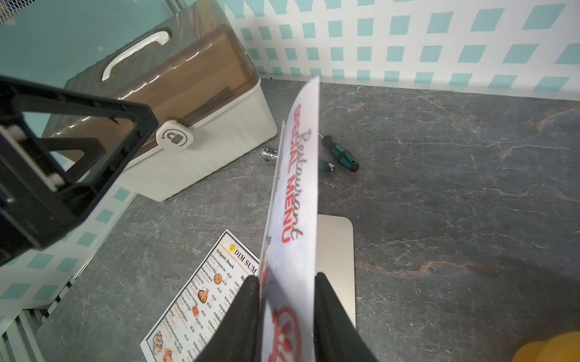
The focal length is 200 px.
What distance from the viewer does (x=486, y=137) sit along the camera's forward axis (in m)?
0.323

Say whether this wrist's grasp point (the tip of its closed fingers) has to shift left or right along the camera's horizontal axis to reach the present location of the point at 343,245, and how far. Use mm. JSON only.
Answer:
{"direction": "right", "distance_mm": 89}

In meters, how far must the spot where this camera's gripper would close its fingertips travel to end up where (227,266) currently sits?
0.286

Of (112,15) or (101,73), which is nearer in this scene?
(101,73)

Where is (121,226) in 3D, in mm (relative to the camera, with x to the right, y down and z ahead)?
(-377, 110, 468)

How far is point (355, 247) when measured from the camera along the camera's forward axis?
11.93 inches

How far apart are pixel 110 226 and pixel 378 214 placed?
0.618 meters

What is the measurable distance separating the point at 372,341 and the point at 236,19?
660 millimetres

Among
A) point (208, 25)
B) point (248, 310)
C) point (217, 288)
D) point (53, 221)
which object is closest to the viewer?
point (248, 310)

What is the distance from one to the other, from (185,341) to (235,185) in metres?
0.251

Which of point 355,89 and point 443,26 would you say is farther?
point 355,89

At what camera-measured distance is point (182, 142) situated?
347 mm

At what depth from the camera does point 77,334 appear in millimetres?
372

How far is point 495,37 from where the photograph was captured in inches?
13.07

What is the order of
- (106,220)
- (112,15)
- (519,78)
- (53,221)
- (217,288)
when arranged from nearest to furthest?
1. (53,221)
2. (217,288)
3. (519,78)
4. (112,15)
5. (106,220)

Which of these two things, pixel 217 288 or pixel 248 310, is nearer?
pixel 248 310

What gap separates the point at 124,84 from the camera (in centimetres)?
28.8

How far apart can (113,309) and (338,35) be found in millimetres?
674

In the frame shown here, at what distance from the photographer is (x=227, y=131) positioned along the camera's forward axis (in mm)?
386

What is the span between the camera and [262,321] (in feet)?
0.259

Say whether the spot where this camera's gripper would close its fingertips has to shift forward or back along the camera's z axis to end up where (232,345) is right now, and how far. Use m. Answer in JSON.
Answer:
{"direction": "back", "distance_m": 0.032}

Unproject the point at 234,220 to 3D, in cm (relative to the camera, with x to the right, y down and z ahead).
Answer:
(-9.6, 8.0, 38.6)

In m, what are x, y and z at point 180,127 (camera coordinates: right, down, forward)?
(-0.168, -0.072, 0.325)

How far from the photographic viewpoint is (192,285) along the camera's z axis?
1.143 ft

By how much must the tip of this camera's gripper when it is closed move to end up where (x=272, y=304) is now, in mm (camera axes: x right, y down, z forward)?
(-5, -4, -16)

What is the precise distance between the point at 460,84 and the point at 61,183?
57.8 centimetres

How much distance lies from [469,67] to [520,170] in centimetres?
20.5
